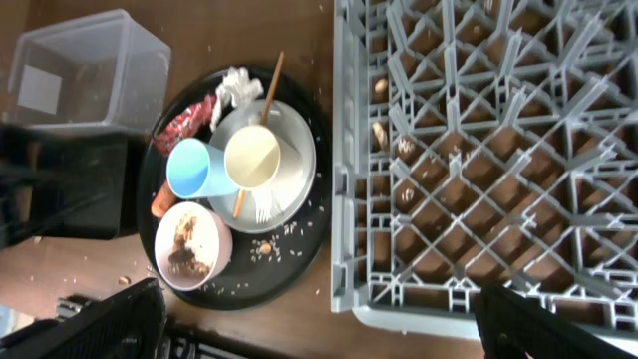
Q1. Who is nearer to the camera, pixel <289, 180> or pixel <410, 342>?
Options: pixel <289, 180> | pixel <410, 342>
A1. pixel <410, 342>

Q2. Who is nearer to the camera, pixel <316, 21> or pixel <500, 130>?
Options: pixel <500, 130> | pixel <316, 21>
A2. pixel <500, 130>

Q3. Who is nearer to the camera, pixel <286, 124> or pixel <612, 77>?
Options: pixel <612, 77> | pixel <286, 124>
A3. pixel <612, 77>

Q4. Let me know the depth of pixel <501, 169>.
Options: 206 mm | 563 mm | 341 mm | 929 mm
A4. 341 mm

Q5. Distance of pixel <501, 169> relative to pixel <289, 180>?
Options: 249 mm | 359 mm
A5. 249 mm

